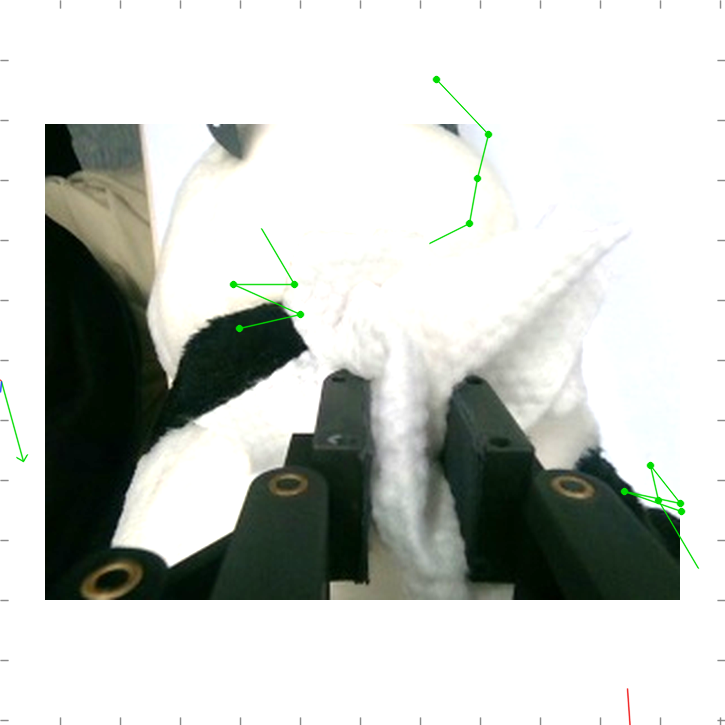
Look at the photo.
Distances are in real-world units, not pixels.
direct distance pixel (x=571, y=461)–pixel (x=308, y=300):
7.4cm.
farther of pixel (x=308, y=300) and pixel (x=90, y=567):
Pixel (x=308, y=300).
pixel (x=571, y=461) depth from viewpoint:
11.8cm.
